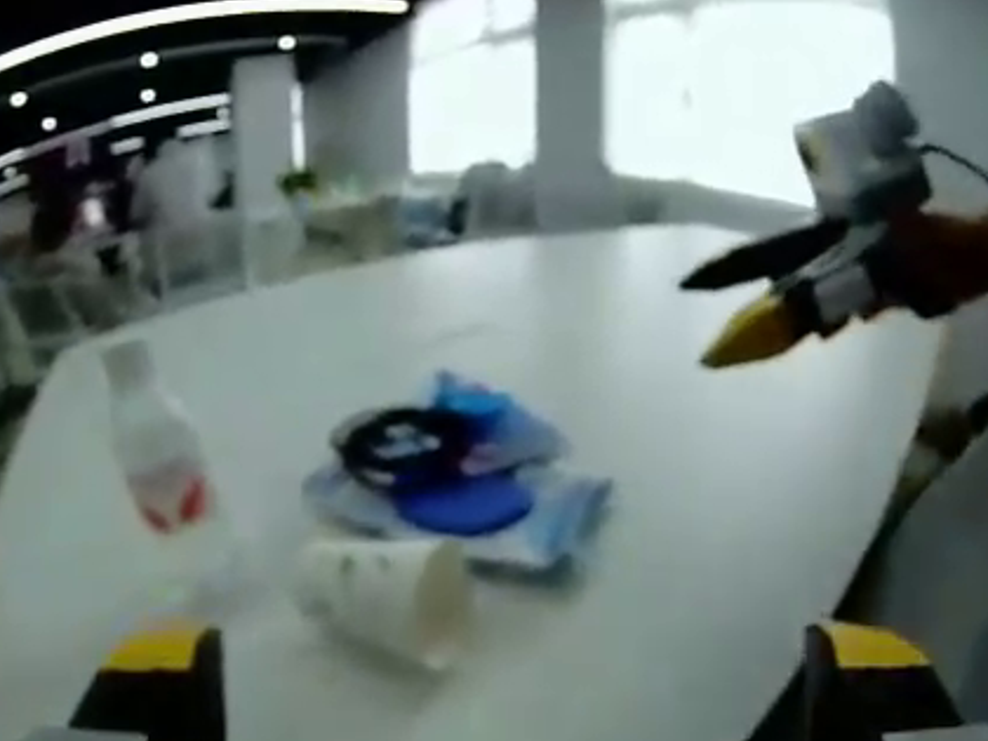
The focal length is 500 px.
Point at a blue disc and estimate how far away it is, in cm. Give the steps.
Pixel: (474, 506)
Opposite edges: (400, 515), (533, 499)
Size in pixels = √((533 - 400)² + (515 - 499)²) = 134 px
Physical size ≈ 9.7 cm
Distance from the camera = focal length · physical size / size in pixels = 500 · 9.7 / 134 = 36.2 cm
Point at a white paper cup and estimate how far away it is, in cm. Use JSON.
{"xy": [396, 596], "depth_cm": 22.3}
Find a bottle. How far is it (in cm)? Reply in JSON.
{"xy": [154, 438], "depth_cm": 22.4}
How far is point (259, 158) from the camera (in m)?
4.375
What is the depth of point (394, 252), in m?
3.149
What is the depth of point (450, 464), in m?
0.378
